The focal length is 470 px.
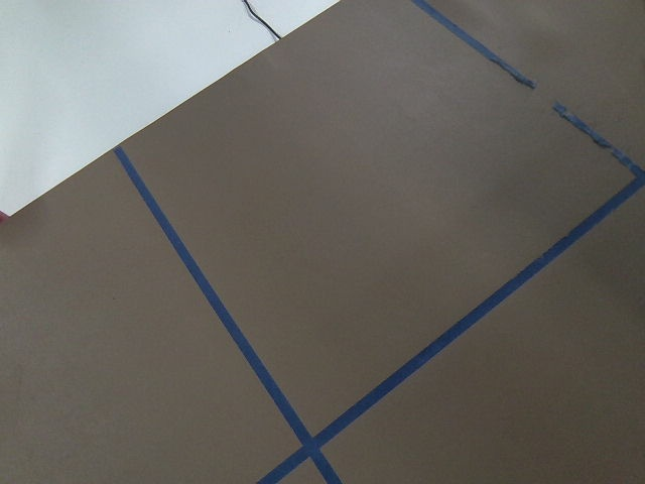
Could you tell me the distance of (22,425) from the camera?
1.429ft

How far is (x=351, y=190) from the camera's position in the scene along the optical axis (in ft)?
1.601

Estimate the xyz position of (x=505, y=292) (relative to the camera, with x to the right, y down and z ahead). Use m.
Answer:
(0.165, 0.044, 0.425)

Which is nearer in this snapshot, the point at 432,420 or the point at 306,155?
the point at 432,420

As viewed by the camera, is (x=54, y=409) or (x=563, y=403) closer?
(x=563, y=403)

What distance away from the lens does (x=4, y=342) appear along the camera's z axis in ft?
1.546

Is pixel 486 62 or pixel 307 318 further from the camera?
pixel 486 62

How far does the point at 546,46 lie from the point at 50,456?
655 mm

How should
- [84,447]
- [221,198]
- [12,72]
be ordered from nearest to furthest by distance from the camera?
[84,447] < [221,198] < [12,72]

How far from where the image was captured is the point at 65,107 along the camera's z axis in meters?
0.726

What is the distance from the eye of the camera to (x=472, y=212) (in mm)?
460

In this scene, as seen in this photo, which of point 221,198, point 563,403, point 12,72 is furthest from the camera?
point 12,72

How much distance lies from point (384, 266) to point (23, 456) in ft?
1.228

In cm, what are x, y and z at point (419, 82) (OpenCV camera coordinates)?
(10.9, -18.4, 53.0)

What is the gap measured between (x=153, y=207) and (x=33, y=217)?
0.143 metres

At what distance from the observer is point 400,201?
18.70 inches

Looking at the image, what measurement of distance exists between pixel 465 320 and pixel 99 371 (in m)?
0.346

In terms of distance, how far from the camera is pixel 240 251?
1.564ft

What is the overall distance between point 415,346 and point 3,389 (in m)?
0.396

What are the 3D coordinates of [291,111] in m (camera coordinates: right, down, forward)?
(-0.036, -0.153, 0.538)

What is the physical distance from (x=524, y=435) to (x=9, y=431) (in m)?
0.459

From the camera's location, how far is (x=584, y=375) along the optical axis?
38.9 centimetres

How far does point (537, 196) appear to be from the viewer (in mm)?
457
